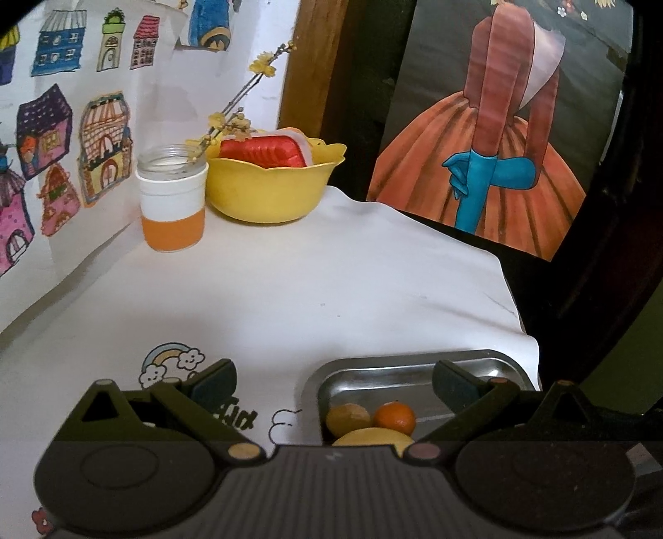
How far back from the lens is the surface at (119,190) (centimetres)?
About 25.6 cm.

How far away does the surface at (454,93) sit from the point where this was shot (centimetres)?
About 56.3 cm.

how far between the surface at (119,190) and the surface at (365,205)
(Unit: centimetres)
About 38.9 cm.

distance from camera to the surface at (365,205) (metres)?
About 0.520 m.

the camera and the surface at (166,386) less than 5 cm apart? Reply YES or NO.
NO.

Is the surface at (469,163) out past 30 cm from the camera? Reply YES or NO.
YES.

